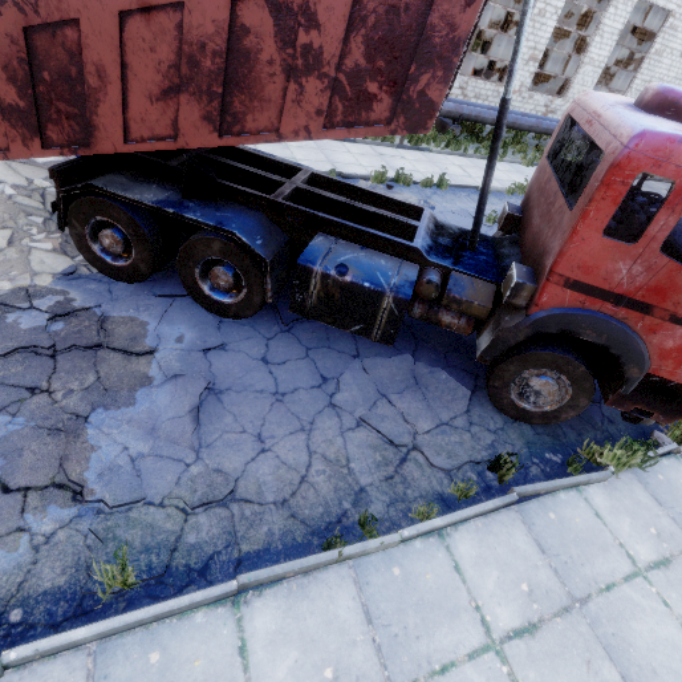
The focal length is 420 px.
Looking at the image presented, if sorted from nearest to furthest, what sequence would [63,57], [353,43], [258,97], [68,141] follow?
[353,43], [258,97], [63,57], [68,141]

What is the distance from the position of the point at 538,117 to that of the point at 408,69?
63.7ft

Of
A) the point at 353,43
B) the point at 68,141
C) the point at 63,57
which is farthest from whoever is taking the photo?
the point at 68,141

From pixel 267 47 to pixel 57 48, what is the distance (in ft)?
7.34

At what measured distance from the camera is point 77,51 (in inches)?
163

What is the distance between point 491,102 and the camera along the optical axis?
69.0 ft

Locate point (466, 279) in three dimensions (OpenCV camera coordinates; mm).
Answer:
(1614, -800, 5290)

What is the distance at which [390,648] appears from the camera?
363 centimetres

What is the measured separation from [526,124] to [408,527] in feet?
62.2

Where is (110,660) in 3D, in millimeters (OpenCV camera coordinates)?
(-1612, 2238, 3297)

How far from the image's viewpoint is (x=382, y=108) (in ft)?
12.0

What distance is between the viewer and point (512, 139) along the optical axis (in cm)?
1811

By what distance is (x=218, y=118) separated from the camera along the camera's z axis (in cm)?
412

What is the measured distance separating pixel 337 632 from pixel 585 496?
331 cm

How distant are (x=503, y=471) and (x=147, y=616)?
3691 millimetres

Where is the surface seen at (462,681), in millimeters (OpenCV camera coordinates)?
(985, 2701, 3558)

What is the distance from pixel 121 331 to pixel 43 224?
248 centimetres

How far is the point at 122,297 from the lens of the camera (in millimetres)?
5971

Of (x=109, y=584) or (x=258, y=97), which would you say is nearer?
(x=109, y=584)

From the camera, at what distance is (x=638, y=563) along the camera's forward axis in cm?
457

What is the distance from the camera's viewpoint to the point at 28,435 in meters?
4.37

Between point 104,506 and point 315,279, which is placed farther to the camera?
point 315,279

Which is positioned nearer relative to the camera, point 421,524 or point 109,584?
point 109,584
